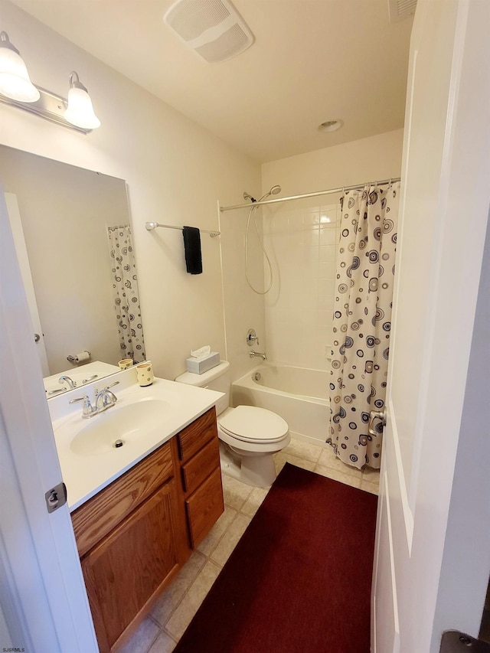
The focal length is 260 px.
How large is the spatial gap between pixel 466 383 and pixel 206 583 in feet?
5.33

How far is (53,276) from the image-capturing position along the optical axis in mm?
1185

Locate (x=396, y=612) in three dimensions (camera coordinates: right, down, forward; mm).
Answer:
(292, 548, 504)

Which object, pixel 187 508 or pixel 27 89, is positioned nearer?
pixel 27 89

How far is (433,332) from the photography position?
0.38m

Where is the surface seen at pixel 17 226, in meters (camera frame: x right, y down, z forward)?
(-0.91, -0.40, 1.05)

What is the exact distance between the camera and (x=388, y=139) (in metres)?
2.08

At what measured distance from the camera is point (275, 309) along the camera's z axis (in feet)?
9.30

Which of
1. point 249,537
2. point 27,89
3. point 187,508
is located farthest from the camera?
point 249,537

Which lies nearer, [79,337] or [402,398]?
[402,398]

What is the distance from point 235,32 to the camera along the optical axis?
3.75 feet

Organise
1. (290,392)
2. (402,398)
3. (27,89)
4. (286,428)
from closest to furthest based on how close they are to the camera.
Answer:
1. (402,398)
2. (27,89)
3. (286,428)
4. (290,392)

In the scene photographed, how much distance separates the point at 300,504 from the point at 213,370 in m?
1.02

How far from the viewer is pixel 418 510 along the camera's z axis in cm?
39

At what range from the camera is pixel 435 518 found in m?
0.30

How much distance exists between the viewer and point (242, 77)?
4.66 feet

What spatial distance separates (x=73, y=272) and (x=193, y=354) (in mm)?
896

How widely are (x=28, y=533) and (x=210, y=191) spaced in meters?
2.06

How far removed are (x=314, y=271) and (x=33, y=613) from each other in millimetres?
2566

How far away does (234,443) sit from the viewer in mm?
1709

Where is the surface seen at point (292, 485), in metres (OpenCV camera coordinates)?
(0.33, 1.10, 1.82)

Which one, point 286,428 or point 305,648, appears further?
point 286,428

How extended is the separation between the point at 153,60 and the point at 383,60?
1.17m
